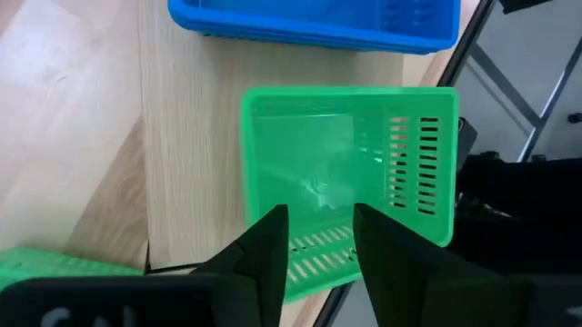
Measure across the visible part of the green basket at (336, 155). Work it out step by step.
Physical size ≈ 12.1 cm
Edge pixels: (350, 87), (350, 282)
Size in the image = 282 − 87 = 195 px
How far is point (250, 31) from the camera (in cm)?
13.8
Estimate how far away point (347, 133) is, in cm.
23.8
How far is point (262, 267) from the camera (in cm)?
6.2
